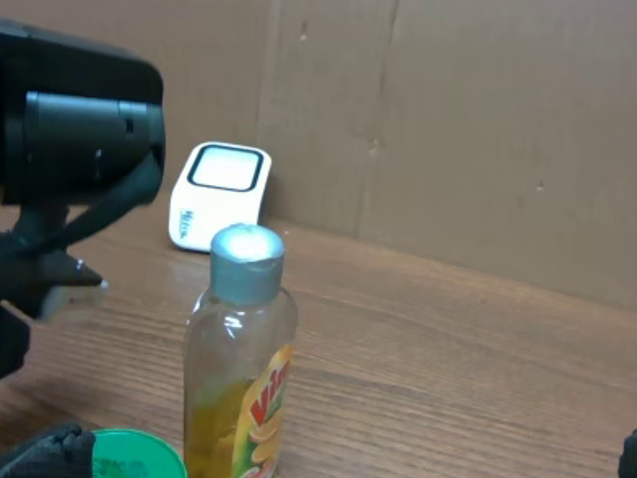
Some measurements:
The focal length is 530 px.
Operator: Which of the spot at pixel (381, 314) and the spot at pixel (353, 38) is the camera farther from?
Robot: The spot at pixel (353, 38).
Operator: how far away is the spot at pixel (195, 65) from the camera in this shot
Robot: 0.663 m.
Operator: What's the z-distance of the spot at pixel (151, 130) from the camera?
Robot: 0.229 m.
Operator: What is the depth value of the spot at pixel (504, 194)?
Robot: 0.579 m.
Operator: Need the farther of the spot at pixel (221, 238) and the spot at pixel (390, 431) from the camera.
Robot: The spot at pixel (390, 431).
